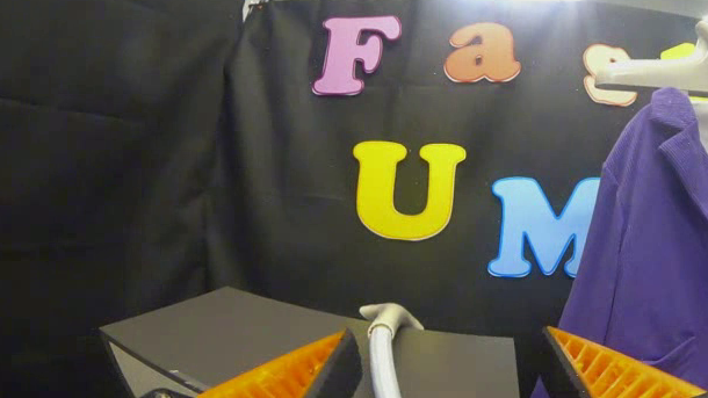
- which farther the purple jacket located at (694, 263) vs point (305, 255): point (305, 255)
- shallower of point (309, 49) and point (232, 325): point (232, 325)
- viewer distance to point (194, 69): 1061 millimetres
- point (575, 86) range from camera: 898 millimetres
